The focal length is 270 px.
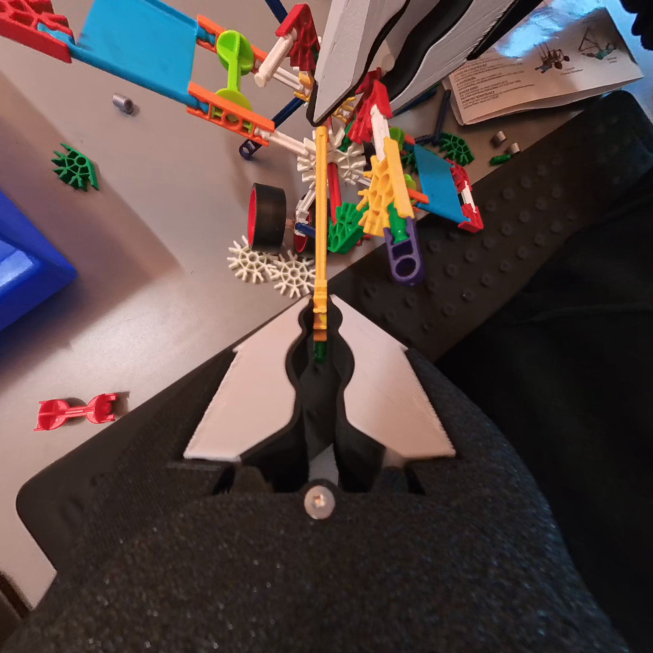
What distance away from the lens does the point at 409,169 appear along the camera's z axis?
0.24m

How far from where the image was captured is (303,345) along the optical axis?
0.341 ft

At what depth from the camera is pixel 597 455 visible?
5.22 inches

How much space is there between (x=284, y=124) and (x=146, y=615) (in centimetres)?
28.4

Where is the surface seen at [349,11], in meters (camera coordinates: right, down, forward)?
(0.008, -0.114, 0.100)

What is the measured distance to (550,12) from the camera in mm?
268

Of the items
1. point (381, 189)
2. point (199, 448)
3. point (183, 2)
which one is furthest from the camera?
point (183, 2)

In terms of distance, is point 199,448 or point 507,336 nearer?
point 199,448

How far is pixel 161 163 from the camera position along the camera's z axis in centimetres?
21.2

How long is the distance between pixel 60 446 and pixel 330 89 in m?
0.26

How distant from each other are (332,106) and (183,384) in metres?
0.18

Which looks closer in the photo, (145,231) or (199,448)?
(199,448)

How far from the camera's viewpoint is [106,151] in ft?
0.68

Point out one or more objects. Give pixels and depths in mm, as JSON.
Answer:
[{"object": "purple connector", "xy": [404, 254], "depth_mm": 97}, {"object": "black studded mat", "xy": [495, 229], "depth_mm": 229}, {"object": "green connector", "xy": [76, 169], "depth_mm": 199}, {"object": "grey sleeve", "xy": [121, 103], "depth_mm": 202}, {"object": "grey table", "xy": [148, 318], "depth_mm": 199}, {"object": "black wheel", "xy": [268, 215], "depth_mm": 177}]

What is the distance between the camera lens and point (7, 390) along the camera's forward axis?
0.18 m

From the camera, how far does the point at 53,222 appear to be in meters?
0.20

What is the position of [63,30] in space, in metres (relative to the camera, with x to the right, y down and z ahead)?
(-0.093, -0.105, 0.097)
